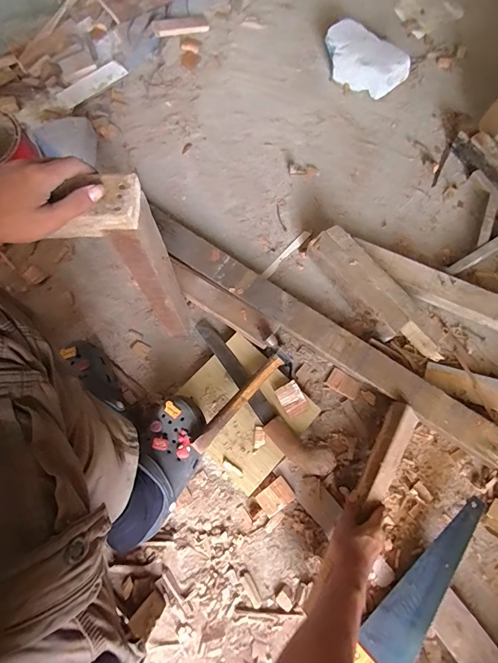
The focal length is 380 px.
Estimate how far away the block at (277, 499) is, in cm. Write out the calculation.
Edge pixels: (261, 508), (289, 485)
Real size ~ 6.4 cm
Apparent size = sqrt((289 - 261)**2 + (508 - 485)**2) = 36 px
Distance from the camera = focal length * real size / apparent size = 380 * 6.4 / 36 = 67.6 cm
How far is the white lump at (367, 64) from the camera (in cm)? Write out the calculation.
Edge pixels: (326, 32), (404, 81)
Real size ~ 23.1 cm
Apparent size = sqrt((404 - 326)**2 + (81 - 32)**2) = 92 px
Distance from the camera = focal length * real size / apparent size = 380 * 23.1 / 92 = 95.4 cm
